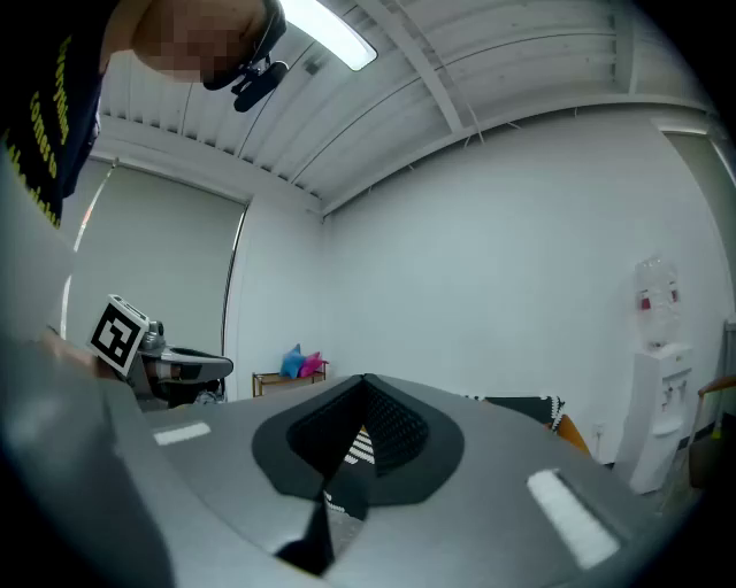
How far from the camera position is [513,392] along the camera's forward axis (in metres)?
0.805

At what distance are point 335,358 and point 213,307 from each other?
1.405 meters

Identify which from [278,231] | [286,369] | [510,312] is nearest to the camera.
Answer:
[510,312]

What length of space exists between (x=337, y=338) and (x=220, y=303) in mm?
1302

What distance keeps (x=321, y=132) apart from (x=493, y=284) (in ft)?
6.490

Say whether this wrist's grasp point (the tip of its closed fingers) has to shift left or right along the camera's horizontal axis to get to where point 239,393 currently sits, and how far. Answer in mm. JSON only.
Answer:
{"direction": "left", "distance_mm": 1225}

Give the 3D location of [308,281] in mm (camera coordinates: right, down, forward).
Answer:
(-726, -115, 2041)

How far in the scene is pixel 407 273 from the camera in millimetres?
1458

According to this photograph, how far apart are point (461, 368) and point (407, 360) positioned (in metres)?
0.427

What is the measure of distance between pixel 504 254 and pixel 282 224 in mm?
2191

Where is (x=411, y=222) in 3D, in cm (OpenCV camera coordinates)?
(39.0, -63.6, 150.7)

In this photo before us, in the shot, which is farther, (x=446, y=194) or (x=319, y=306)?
(x=319, y=306)

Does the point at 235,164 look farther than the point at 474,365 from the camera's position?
Yes

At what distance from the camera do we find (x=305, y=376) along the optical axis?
1.553m

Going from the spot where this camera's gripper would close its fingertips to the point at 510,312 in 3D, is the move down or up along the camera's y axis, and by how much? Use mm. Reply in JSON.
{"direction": "down", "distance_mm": 84}

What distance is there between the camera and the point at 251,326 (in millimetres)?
1499

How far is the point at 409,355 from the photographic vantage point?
1.326m

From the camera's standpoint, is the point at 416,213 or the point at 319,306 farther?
the point at 319,306

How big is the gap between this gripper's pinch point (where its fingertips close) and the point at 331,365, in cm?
201.1

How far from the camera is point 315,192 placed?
6.940 ft

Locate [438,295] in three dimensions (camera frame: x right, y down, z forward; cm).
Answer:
(52.9, 3.3, 125.6)

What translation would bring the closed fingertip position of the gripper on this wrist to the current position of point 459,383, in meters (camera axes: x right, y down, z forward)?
(0.637, 0.584, 0.937)

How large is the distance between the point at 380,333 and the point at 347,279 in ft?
2.384

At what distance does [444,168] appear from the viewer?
4.397 ft

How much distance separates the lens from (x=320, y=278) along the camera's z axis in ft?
7.115

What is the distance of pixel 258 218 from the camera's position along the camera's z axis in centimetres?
164.3

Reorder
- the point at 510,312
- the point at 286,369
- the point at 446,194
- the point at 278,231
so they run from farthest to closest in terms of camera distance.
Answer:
the point at 278,231
the point at 286,369
the point at 446,194
the point at 510,312
